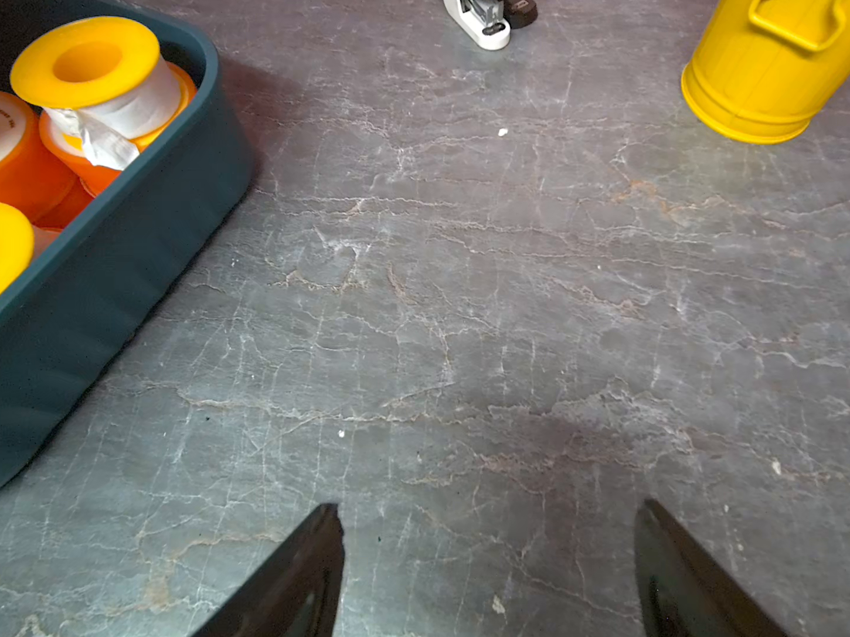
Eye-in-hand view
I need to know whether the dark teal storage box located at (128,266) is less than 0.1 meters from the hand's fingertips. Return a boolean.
False

